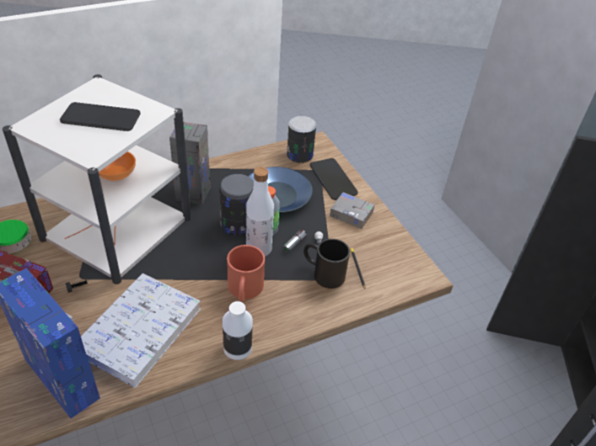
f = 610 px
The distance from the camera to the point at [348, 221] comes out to 150 cm.
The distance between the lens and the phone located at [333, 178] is 162 cm.
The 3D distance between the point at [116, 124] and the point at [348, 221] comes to 60 cm.
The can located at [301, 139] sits 161 cm from the camera.
